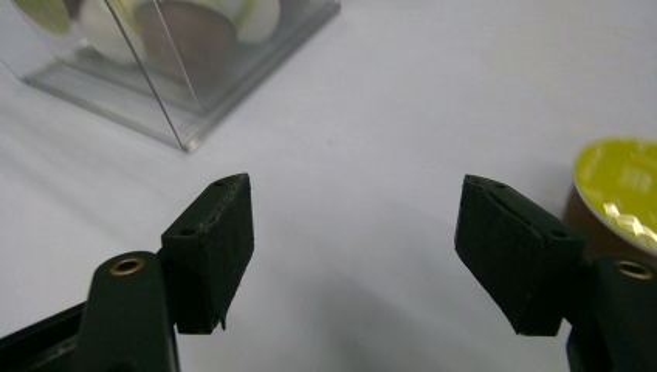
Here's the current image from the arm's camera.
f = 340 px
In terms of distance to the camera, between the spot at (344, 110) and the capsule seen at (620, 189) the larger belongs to the spot at (344, 110).
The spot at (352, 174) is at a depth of 17.2 centimeters.
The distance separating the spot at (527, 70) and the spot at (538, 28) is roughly 6.0 centimeters.
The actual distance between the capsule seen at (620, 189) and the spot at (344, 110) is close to 13.4 centimeters.
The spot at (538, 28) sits 25.4 centimeters from the camera.
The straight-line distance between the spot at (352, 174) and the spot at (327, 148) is 2.3 centimeters.
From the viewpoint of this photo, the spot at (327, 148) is 18.4 centimeters away.
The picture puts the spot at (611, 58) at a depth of 22.7 centimeters.
